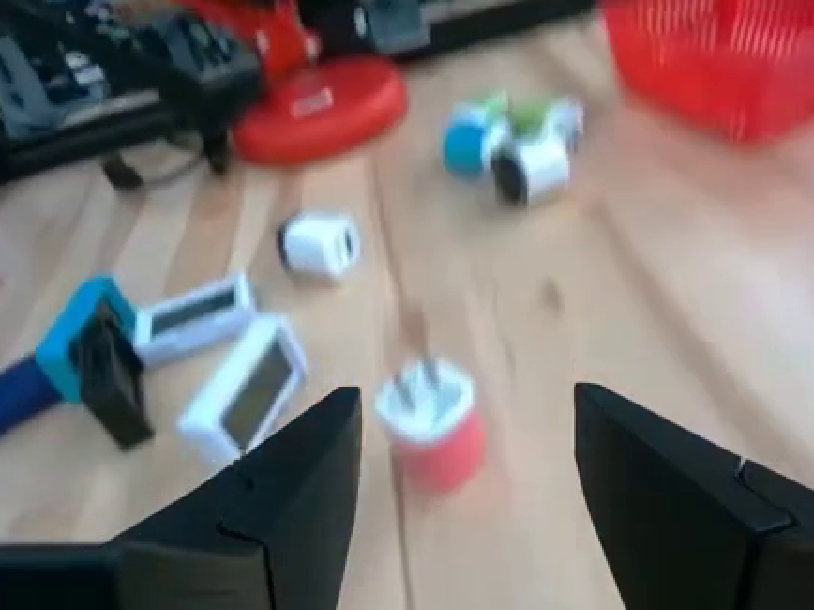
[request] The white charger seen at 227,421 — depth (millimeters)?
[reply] 236
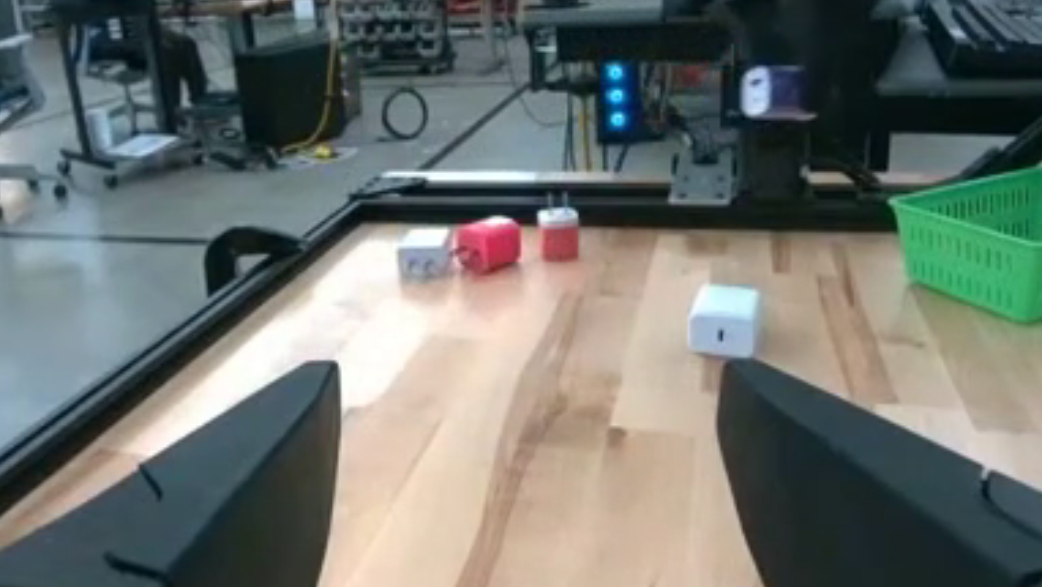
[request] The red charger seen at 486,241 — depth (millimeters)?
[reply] 674
